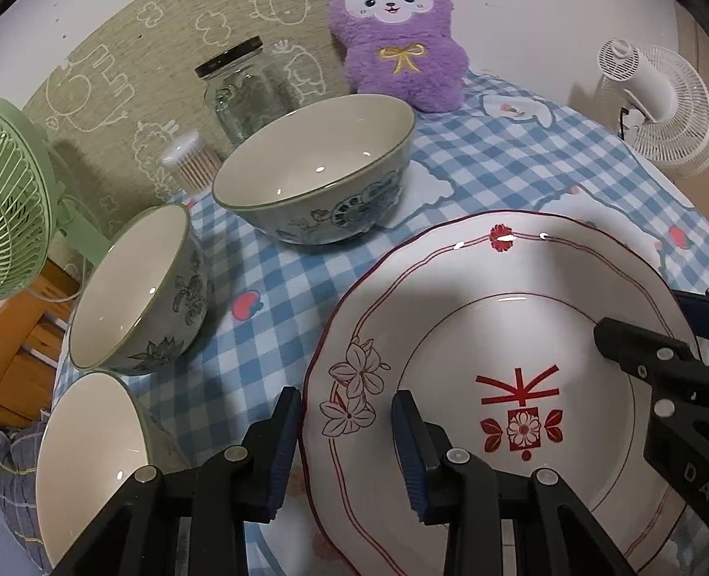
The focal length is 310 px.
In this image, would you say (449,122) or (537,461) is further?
(449,122)

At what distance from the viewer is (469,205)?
193 millimetres

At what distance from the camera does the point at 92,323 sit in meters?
0.161

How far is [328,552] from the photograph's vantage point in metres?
0.099

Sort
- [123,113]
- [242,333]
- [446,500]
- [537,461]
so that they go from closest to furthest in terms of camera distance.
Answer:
[446,500], [537,461], [242,333], [123,113]

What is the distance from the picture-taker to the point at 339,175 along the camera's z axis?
0.678ft

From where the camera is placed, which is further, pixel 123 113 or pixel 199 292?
pixel 123 113

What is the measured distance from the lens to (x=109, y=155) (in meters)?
0.282

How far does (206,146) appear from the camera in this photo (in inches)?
11.52

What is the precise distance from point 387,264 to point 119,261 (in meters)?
0.202

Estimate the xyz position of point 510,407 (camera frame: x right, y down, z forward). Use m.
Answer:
(0.067, 0.049, 0.112)

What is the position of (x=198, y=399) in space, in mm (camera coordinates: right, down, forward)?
(-99, 68, 167)

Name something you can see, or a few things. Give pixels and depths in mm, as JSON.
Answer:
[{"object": "plate", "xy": [491, 368], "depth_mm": 124}]

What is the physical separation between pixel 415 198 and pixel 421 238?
0.272 feet

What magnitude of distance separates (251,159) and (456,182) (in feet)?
0.481

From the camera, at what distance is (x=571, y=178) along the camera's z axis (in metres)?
0.184

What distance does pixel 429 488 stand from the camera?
62 mm

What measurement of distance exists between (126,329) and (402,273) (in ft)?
0.656
